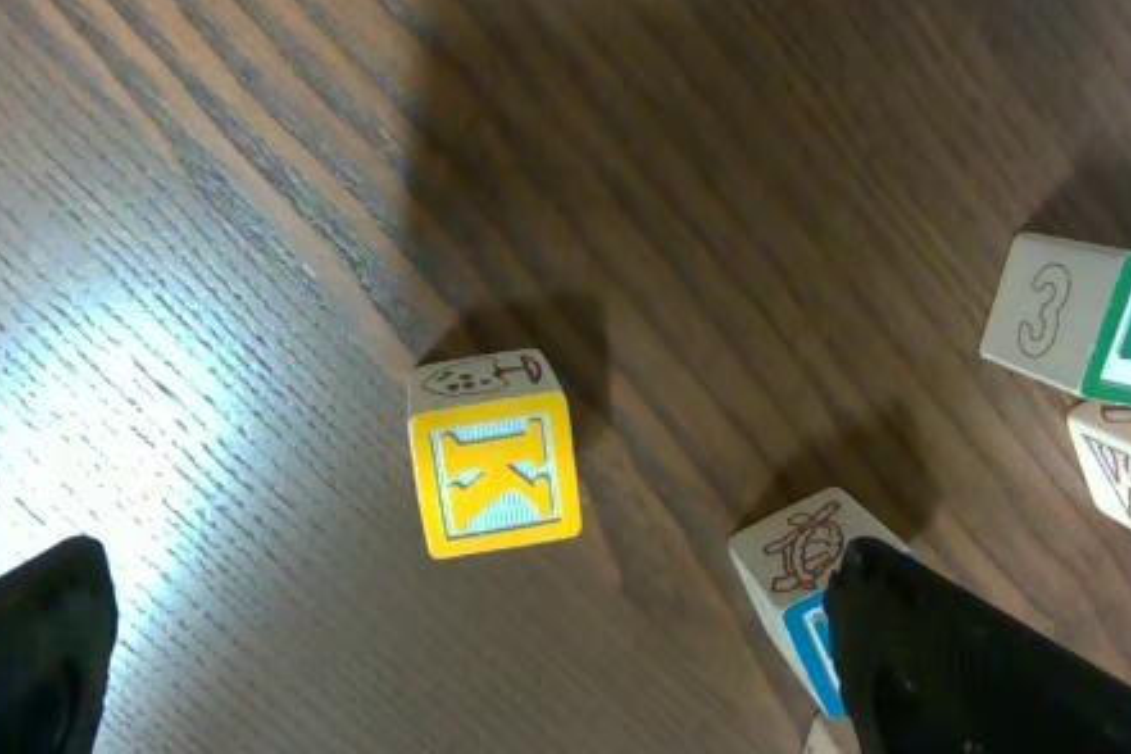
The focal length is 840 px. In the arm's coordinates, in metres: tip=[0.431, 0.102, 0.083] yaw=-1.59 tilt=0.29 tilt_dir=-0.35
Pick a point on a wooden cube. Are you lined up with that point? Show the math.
Wooden cube: at (491, 432)
Where the gripper would land: (428, 419)
Error right in the image ~ 0.011 m
Error up in the image ~ -0.003 m
Image right, in the arm's axes = (cos(yaw), sin(yaw)) = (cos(-1.59), sin(-1.59)) = (-0.019, -1.000)
Image up, in the arm's axes = (-sin(yaw), cos(yaw)) = (1.000, -0.019)
Move = error right * image right + error up * image up = 0.011 * (-0.019, -1.000) + (-0.003) * (1.000, -0.019) = (-0.003, -0.011) m
Goal = tip + move = (0.431, 0.102) + (-0.003, -0.011) = (0.428, 0.091) m
Distance to move = sqrt((-0.003)**2 + (-0.011)**2) = 0.011 m
Lined up (within 0.02 m)? 0.011 < 0.02, so yes
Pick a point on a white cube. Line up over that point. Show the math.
White cube: at (786, 550)
Where the gripper would land: (428, 419)
Error right in the image ~ 0.080 m
Error up in the image ~ -0.037 m
Image right, in the arm's axes = (cos(yaw), sin(yaw)) = (cos(-1.59), sin(-1.59)) = (-0.019, -1.000)
Image up, in the arm's axes = (-sin(yaw), cos(yaw)) = (1.000, -0.019)
Move = error right * image right + error up * image up = 0.080 * (-0.019, -1.000) + (-0.037) * (1.000, -0.019) = (-0.039, -0.079) m
Goal = tip + move = (0.431, 0.102) + (-0.039, -0.079) = (0.392, 0.023) m
Distance to move = sqrt((-0.039)**2 + (-0.079)**2) = 0.088 m
Lined up already (within 0.02 m)? 0.088 >= 0.02, so no
